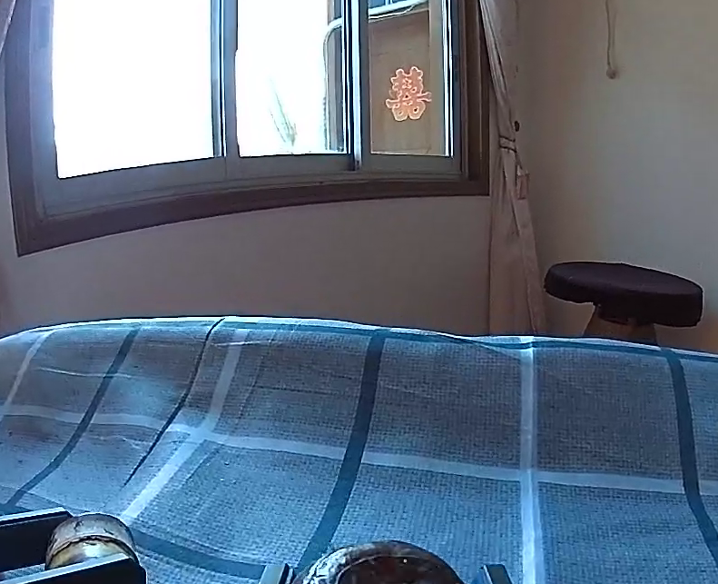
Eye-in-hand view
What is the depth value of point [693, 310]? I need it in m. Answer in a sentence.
I'd estimate 1.70m.
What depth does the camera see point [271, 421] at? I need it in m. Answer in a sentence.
I'd say 0.35m.
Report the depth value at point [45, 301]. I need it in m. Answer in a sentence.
I'd estimate 1.13m.
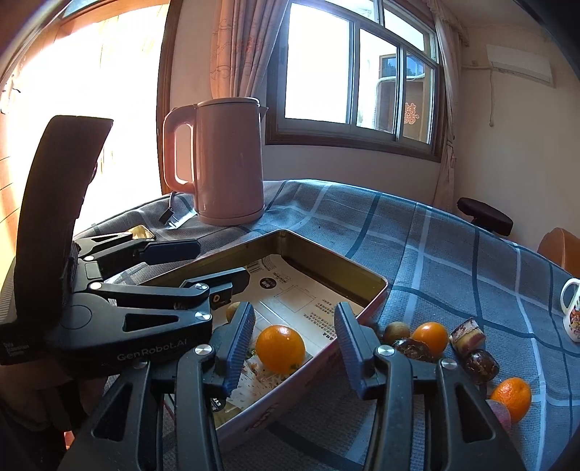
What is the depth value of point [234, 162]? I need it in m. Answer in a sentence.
I'd estimate 0.35m.
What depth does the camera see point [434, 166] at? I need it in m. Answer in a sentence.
I'd say 1.80m.
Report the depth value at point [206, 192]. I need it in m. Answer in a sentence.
I'd estimate 0.37m.
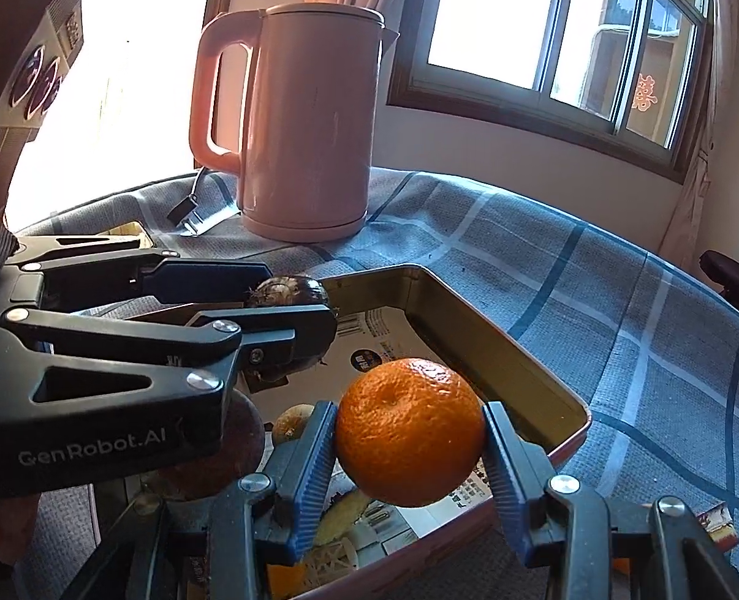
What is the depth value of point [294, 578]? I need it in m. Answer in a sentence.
I'd estimate 0.10m.
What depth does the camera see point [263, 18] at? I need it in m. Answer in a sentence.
I'd say 0.26m.
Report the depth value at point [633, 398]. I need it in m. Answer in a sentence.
I'd estimate 0.21m.
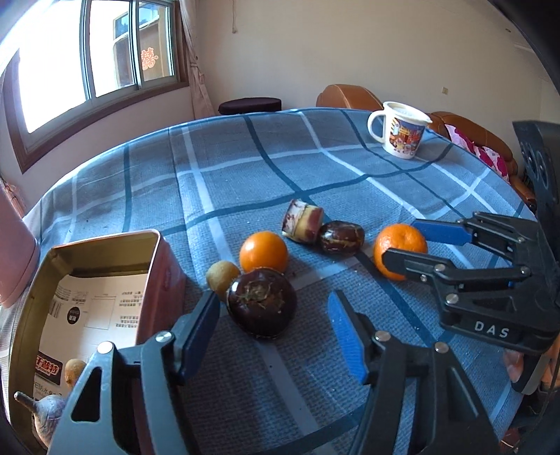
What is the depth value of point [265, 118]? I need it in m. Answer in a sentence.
I'd estimate 0.33m.
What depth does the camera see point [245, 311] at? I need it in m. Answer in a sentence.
I'd say 0.12m.
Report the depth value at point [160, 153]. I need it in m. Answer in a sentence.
I'd estimate 0.27m.
